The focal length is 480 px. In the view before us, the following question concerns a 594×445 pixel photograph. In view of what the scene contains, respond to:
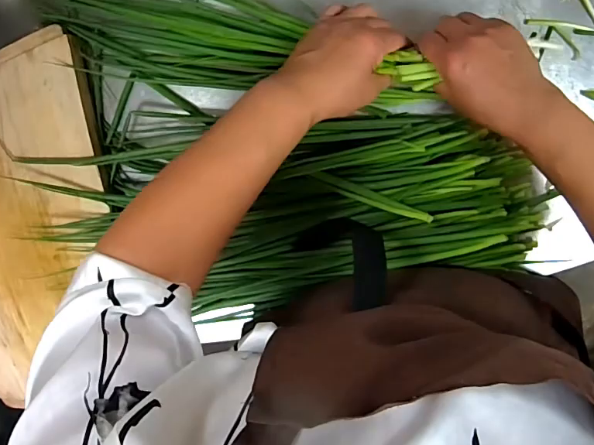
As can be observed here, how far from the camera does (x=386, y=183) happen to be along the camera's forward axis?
17.91 inches

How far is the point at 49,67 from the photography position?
1.572 feet

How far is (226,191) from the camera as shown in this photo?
333mm

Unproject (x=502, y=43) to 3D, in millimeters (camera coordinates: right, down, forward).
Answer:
(161, -136, 329)

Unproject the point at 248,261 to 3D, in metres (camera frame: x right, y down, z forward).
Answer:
(-0.048, 0.039, 0.472)

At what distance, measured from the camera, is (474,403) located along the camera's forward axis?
0.723 ft

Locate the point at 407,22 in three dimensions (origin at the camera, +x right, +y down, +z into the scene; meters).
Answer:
(0.116, -0.208, 0.460)

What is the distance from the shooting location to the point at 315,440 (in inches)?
8.08

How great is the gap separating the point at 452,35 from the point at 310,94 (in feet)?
0.413

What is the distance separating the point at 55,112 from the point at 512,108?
0.472 meters

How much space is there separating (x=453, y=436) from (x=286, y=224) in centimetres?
28.5

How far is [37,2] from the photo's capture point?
516 millimetres

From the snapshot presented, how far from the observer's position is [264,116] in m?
0.345

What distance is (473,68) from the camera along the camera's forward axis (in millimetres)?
333

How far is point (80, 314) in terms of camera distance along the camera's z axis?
0.271 metres
